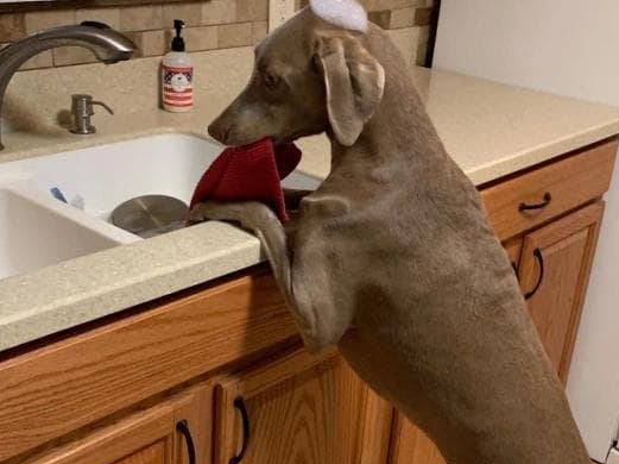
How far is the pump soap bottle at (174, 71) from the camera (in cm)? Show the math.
Edge pixels: (176, 19), (176, 112)
True span ≈ 18.5 cm
Span in the image = 112 - 19 = 93 px
Focal length ≈ 900 px
Depth = focal length × true span / span in the image = 900 × 18.5 / 93 = 179.0 cm
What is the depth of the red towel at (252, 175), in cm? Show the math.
Edge pixels: (190, 201), (286, 214)
True span ≈ 12.9 cm
Span in the image = √((286 - 190)² + (214 - 201)²) = 97 px
Depth = focal length × true span / span in the image = 900 × 12.9 / 97 = 119.7 cm
